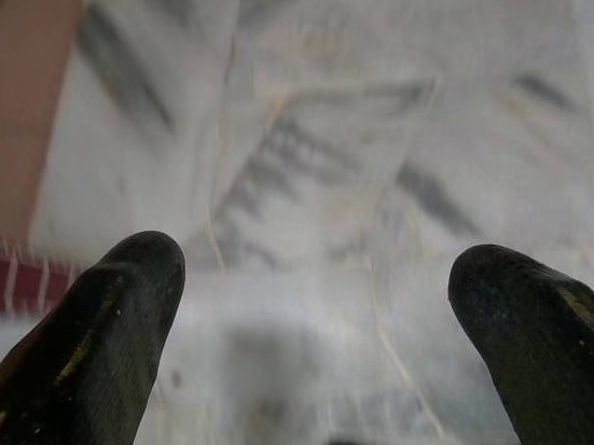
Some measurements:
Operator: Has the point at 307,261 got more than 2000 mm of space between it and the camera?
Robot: nope
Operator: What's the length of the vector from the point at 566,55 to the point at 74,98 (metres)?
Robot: 0.94 m
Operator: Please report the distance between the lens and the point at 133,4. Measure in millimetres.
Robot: 871 mm
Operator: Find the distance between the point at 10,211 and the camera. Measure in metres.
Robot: 0.81 m
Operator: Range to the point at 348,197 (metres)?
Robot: 0.74 m
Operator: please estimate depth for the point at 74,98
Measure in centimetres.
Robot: 84 cm
